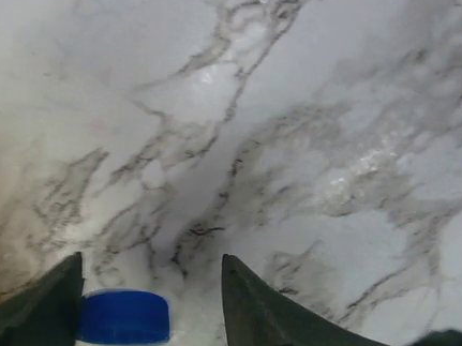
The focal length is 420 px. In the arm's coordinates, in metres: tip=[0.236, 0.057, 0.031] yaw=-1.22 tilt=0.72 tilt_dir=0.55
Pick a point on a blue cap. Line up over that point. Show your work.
Blue cap: pixel (118, 316)
Where the gripper would land: (164, 253)
Offset right in the image ≈ -0.009 m
Offset up in the image ≈ -0.013 m
Image right, in the arm's axes = (cos(yaw), sin(yaw)) = (cos(-1.22), sin(-1.22)) = (0.344, -0.939)
Image up, in the arm's axes = (-sin(yaw), cos(yaw)) = (0.939, 0.344)
Move = offset right · image right + offset up · image up = -0.009 · (0.344, -0.939) + (-0.013) · (0.939, 0.344) = (-0.015, 0.004) m
Target = tip + move = (0.236, 0.057) + (-0.015, 0.004) = (0.221, 0.061) m
Distance to move = √((-0.015)² + 0.004²) = 0.016 m
Lined up already (within 0.02 m)? 0.016 < 0.02, so yes
